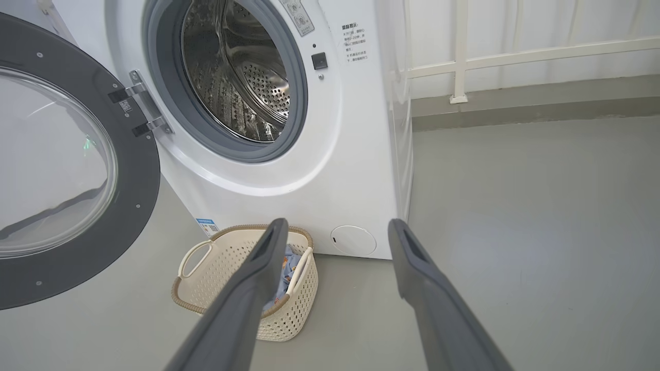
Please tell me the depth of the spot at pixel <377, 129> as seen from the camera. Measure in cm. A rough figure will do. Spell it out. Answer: forty centimetres
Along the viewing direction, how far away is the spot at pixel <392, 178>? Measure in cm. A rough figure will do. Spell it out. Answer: forty-four centimetres
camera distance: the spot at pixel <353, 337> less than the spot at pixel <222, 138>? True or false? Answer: true
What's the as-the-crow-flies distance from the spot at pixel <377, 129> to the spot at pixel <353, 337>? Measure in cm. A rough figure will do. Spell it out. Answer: thirty-eight centimetres
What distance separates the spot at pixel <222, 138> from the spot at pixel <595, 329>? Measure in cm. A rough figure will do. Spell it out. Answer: seventy-six centimetres
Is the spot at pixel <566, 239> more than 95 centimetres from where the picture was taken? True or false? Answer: false
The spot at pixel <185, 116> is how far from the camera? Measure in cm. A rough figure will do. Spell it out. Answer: fifty-three centimetres
